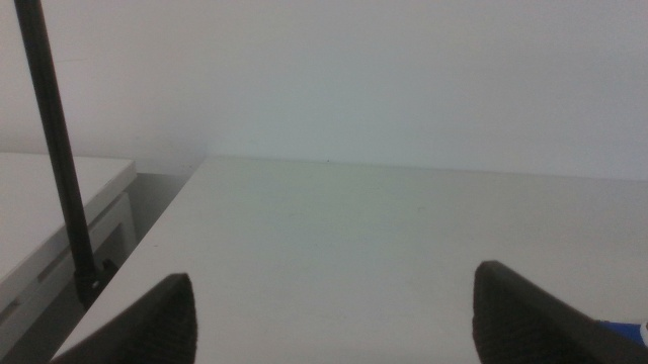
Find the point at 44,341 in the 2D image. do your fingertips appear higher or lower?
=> Higher.
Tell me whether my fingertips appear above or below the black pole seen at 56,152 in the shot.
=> Below.
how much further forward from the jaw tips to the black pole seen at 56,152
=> 31.1 centimeters.
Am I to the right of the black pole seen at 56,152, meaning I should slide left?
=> yep
